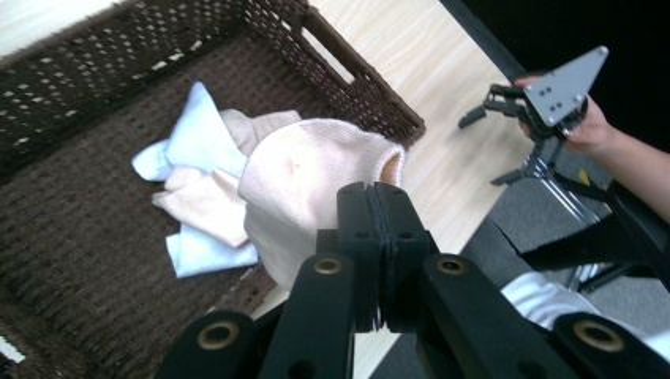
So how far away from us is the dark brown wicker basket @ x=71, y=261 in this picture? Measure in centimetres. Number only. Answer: 33.1
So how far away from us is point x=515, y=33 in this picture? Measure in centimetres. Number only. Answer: 90.4
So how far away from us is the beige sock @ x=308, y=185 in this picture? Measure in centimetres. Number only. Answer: 14.0
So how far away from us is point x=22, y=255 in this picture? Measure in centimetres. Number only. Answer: 32.0
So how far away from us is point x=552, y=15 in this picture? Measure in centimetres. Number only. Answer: 82.8
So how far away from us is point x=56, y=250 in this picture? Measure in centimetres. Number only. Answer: 32.9
